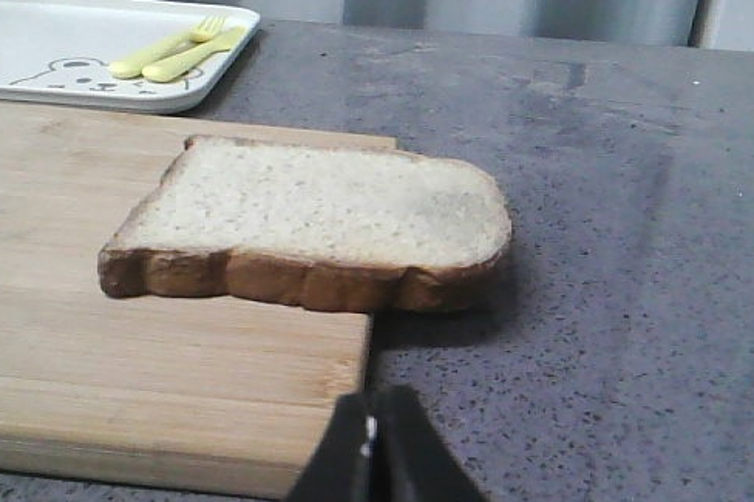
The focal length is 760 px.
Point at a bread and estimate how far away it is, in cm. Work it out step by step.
Location: (320, 221)
Endpoints: (128, 214), (511, 240)
Apparent size = √((511 − 128)² + (240 − 214)²) = 384 px
Real size ≈ 13.6 cm
Depth = focal length × real size / apparent size = 760 × 13.6 / 384 = 26.9 cm
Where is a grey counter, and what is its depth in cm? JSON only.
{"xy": [652, 275], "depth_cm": 31.8}
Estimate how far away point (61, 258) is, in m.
0.273
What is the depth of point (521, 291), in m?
0.302
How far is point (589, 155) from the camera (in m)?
0.442
